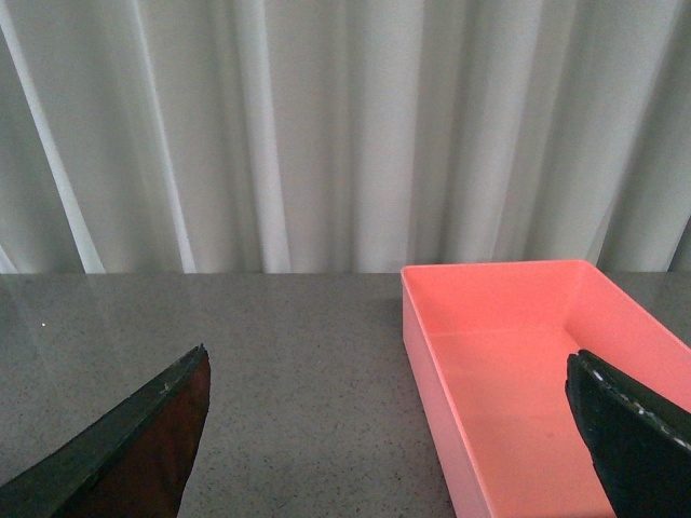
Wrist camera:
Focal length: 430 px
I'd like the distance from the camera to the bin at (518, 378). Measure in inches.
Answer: 19.5 inches
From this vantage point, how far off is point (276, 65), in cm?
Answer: 55.0 centimetres
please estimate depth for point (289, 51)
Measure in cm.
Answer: 55.1 centimetres
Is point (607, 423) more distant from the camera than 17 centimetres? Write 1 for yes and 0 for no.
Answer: 0
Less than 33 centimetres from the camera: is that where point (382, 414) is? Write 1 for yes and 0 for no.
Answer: 0
